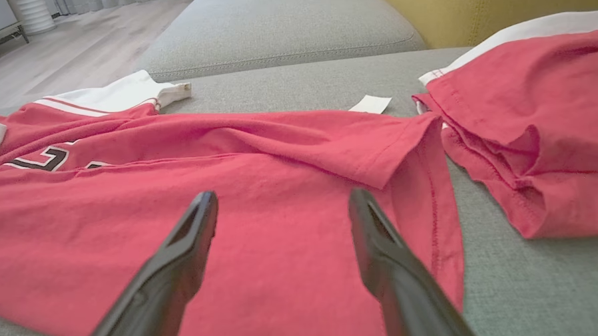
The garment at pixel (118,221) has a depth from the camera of 17.3 centimetres.
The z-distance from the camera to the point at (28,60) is 202.9 centimetres.
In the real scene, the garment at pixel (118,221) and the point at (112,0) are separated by 400.5 centimetres, point to point.
